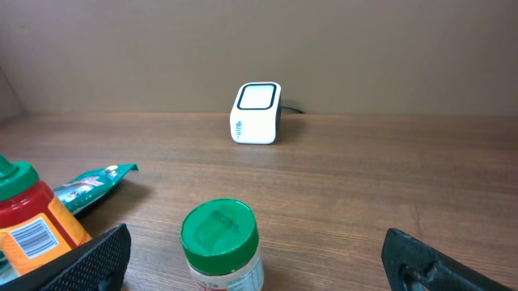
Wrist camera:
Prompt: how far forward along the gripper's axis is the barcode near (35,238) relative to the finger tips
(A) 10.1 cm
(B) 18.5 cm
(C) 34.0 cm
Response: (A) 10.1 cm

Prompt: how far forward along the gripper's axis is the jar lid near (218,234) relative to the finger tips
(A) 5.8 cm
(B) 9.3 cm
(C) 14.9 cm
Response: (B) 9.3 cm

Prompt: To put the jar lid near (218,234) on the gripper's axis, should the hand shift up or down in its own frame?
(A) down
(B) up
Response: (A) down

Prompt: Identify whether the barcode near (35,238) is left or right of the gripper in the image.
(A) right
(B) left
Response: (B) left

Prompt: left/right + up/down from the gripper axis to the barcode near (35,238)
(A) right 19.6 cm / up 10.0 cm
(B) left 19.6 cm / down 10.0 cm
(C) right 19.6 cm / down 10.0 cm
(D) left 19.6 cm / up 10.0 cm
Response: (B) left 19.6 cm / down 10.0 cm

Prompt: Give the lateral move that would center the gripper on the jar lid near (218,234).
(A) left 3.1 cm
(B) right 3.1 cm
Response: (A) left 3.1 cm

